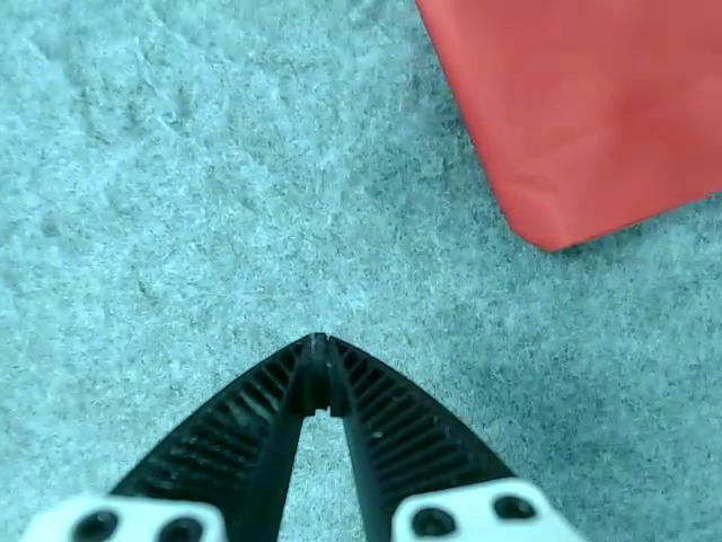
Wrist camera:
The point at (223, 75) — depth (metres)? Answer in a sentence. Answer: The camera is 0.190 m from the point at (223, 75).
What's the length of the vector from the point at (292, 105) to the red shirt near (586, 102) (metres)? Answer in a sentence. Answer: I'd say 0.101 m.
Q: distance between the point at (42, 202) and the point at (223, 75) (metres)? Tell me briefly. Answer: Best guess: 0.084 m.
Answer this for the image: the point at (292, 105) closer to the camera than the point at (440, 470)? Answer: No.
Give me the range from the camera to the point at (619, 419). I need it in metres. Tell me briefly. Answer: 0.193 m.
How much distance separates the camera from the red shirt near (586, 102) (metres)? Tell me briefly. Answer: Depth: 0.169 m.
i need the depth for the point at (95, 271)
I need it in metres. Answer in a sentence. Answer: The point at (95, 271) sits about 0.196 m away.
